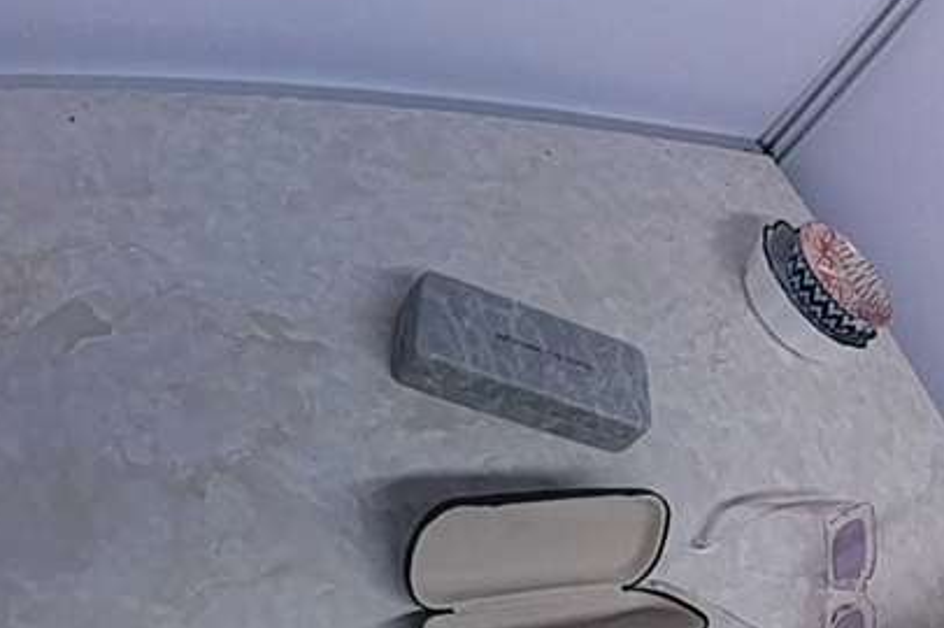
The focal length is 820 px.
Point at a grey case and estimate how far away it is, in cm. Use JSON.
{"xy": [473, 347], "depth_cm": 46.5}
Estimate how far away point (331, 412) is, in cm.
43.8
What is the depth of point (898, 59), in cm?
83.2
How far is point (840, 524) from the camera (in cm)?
57.1
